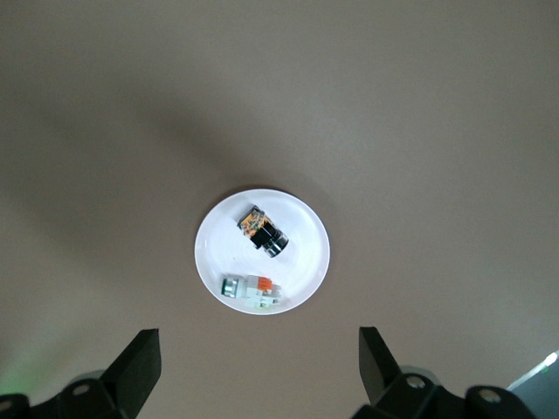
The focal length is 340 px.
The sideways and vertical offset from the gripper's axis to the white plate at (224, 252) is 6.7 centimeters left and 3.5 centimeters down.
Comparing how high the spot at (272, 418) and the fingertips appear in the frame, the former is lower.
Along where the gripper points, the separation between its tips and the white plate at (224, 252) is 30.9 centimeters.
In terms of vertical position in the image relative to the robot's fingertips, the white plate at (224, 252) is further up.
